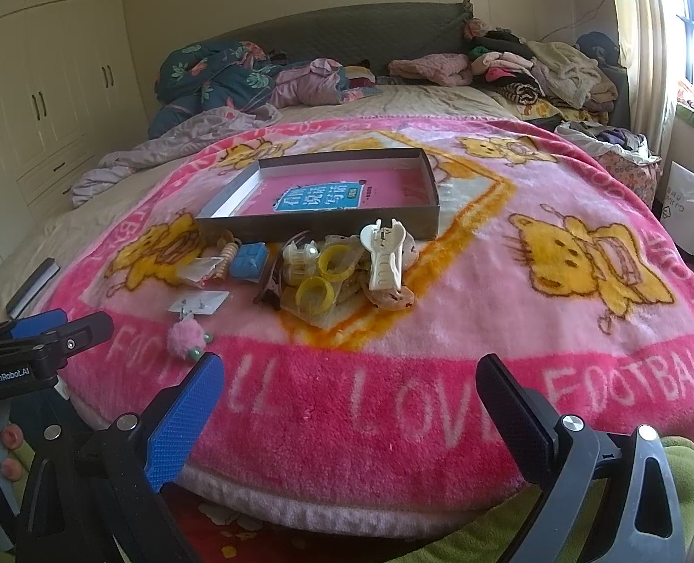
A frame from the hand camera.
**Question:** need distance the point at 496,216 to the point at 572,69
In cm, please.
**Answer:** 163.3

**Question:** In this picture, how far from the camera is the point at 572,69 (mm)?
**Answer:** 1045

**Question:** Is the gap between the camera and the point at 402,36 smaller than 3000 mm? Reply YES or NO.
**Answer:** YES

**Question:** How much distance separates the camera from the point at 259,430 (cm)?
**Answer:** 20.9

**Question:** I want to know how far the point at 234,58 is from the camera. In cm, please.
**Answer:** 117.6

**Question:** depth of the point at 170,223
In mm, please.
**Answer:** 460

